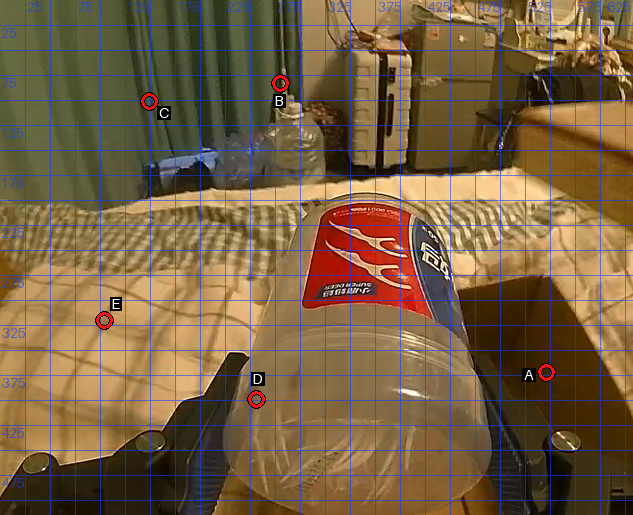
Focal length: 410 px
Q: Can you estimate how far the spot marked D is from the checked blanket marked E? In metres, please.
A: The checked blanket marked E and the spot marked D are 0.310 meters apart.
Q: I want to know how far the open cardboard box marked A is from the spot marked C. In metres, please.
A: The distance from the open cardboard box marked A to the spot marked C is 2.266 meters.
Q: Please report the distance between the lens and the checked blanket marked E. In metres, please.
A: From the look of it, the checked blanket marked E is 0.333 meters from the camera.
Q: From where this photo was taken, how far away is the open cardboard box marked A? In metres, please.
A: The range from the camera to the open cardboard box marked A is 0.288 meters.
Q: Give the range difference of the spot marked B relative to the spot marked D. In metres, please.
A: Subtracting the depth of the spot marked D from that of the spot marked B gives 2.083 meters.
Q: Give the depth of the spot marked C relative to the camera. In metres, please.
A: The camera is separated from the spot marked C by 2.023 meters.
